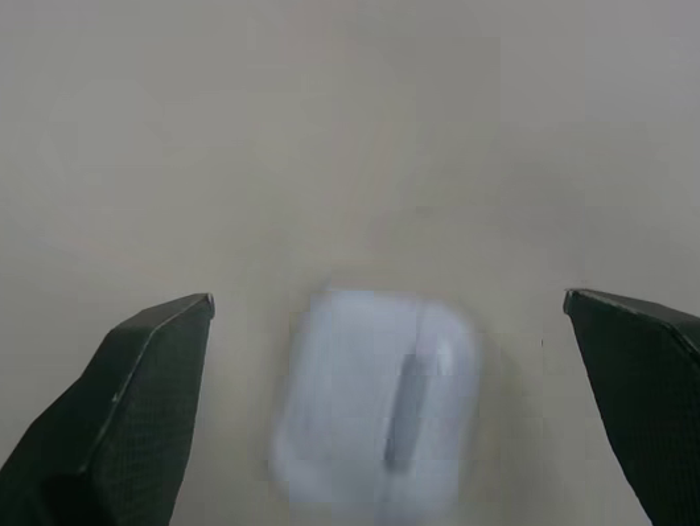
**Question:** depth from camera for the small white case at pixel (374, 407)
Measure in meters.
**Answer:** I'd say 0.10 m.

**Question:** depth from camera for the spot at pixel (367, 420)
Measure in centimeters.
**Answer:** Roughly 10 cm from the viewpoint.

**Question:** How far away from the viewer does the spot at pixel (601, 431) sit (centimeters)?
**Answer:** The camera is 10 cm from the spot at pixel (601, 431).

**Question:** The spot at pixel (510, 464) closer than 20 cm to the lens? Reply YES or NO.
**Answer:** YES

